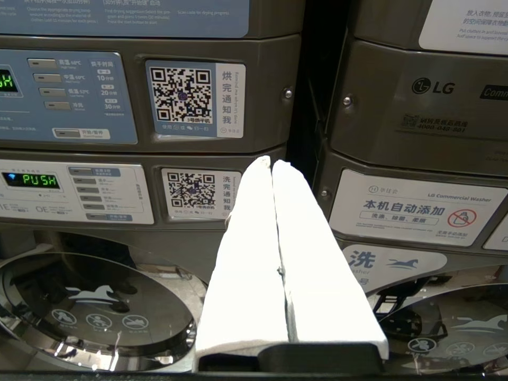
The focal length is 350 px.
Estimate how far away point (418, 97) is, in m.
0.341
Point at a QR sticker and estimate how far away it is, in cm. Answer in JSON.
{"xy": [181, 85], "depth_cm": 35.3}
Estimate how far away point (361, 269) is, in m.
0.531
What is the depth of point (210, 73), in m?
0.344
